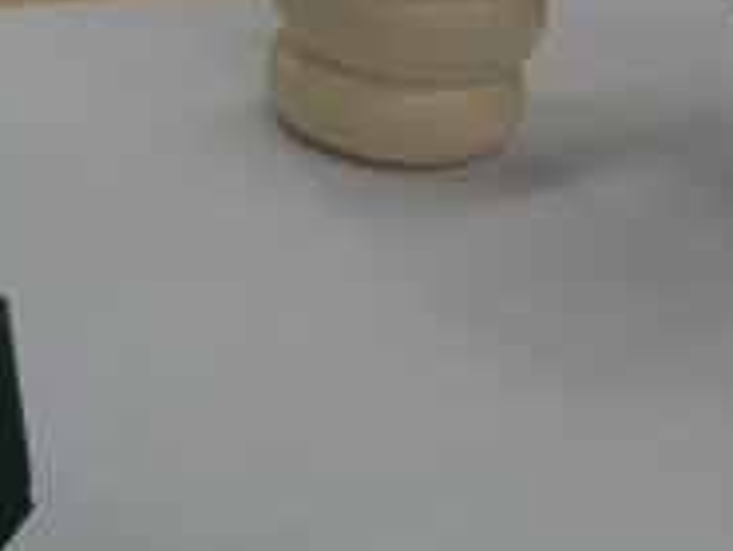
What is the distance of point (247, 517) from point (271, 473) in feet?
0.045

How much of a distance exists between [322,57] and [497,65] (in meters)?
0.062

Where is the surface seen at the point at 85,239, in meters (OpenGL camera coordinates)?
(-0.083, 0.010, -0.254)

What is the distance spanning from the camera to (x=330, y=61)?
0.310 m

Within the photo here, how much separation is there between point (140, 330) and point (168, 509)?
0.200 ft

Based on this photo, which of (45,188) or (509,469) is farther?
(45,188)

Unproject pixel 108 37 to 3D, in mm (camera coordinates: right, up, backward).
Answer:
(-118, 109, -398)

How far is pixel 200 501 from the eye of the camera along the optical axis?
0.177 meters

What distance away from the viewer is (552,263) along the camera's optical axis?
28.1cm

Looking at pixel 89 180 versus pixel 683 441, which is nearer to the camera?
pixel 683 441

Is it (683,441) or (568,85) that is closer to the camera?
(683,441)

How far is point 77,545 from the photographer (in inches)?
6.46

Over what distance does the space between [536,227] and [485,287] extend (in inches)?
1.90

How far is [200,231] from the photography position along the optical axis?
26.8cm

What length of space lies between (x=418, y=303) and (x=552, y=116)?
0.176m

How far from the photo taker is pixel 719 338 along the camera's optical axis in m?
0.258

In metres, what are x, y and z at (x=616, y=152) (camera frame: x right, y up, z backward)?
(0.105, 0.052, -0.367)

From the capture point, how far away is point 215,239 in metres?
0.265

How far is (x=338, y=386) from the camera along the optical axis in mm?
214

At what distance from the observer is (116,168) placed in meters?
0.295

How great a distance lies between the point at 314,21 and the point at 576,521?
0.194 meters

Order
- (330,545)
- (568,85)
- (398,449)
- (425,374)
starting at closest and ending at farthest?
(330,545)
(398,449)
(425,374)
(568,85)

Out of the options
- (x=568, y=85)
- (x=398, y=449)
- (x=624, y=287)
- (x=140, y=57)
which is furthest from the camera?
(x=568, y=85)
